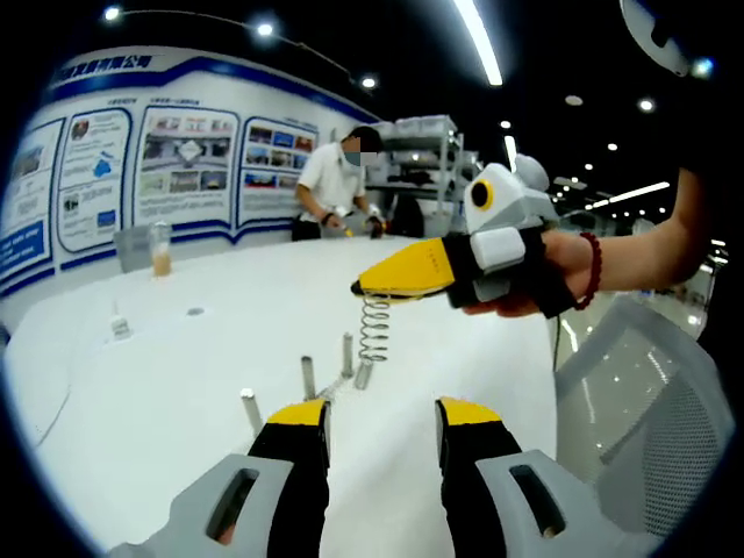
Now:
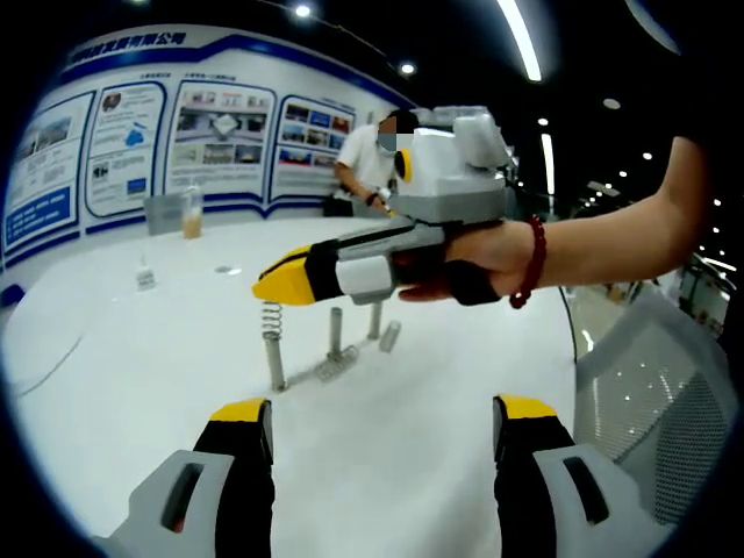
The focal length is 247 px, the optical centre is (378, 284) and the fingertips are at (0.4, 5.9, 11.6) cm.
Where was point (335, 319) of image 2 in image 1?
[306, 365]
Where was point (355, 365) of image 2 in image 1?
[333, 405]
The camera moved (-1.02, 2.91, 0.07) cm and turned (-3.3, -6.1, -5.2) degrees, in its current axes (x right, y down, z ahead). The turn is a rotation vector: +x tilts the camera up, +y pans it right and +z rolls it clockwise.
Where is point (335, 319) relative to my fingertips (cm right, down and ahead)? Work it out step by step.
Match in image 1: (306, 365)
Lens distortion: too large to triangulate
Estimated depth ≈ 23.0 cm
Right of the camera = (x - centre x) * depth / focal length = (335 - 378) * 23.0 / 247 = -4.0 cm
Down from the camera = (y - centre y) * depth / focal length = (319 - 284) * 23.0 / 247 = 3.3 cm
Offset = (right, down, depth) - fingertips = (-4.0, 3.3, 23.0) - (0.4, 5.9, 11.6) = (-4.4, -2.6, 11.4) cm
Between the fingers? no
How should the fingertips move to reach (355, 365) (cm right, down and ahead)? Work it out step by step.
Match in image 1: (333, 405)
Lens distortion: too large to triangulate
Estimated depth ≈ 24.5 cm
Right of the camera ≈ -2.4 cm
Down from the camera ≈ 8.4 cm
Offset = (right, down, depth) - fingertips = (-2.4, 8.4, 24.5) - (0.4, 5.9, 11.6) = (-2.8, 2.5, 12.9) cm
Between the fingers? no
